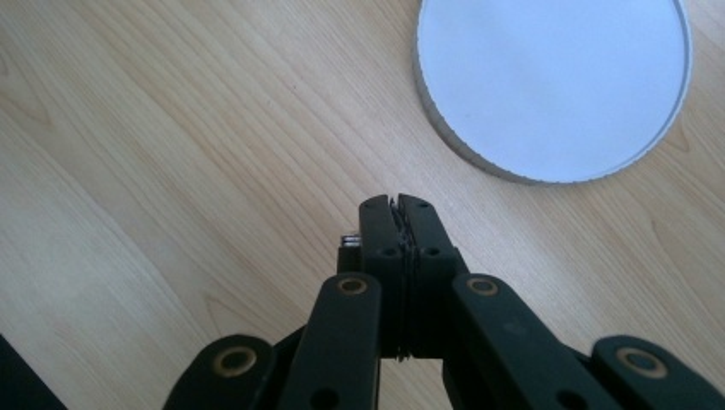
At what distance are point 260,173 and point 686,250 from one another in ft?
0.886

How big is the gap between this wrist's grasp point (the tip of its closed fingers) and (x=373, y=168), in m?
0.118

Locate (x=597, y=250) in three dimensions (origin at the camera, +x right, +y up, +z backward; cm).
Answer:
(14.7, -2.9, -23.0)

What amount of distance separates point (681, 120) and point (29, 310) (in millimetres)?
416

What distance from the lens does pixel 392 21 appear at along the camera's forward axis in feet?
0.764

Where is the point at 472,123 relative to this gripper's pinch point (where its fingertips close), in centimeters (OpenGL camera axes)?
(5.6, 5.4, -10.5)

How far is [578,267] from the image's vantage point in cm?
22.9

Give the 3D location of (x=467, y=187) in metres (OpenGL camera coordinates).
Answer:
(0.065, 0.011, -0.229)

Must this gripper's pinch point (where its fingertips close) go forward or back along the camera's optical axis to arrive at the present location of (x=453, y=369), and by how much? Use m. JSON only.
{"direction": "back", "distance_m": 0.039}

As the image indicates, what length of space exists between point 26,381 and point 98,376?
39mm

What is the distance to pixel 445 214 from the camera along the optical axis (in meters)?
0.227

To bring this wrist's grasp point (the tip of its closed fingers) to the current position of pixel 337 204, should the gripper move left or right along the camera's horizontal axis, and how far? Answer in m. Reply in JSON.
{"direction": "left", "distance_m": 0.023}

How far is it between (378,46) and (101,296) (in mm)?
224

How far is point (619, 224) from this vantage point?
0.232m

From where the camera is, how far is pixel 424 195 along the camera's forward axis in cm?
22.8

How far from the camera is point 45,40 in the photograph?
0.737 ft

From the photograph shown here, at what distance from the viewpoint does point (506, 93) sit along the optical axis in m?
0.220

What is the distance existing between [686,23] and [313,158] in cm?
24.2

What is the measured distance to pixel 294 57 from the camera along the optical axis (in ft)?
0.752

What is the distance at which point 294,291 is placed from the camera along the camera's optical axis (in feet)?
0.725

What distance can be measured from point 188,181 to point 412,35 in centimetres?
16.5

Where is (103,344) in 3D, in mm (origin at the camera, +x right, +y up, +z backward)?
(-151, -82, -215)
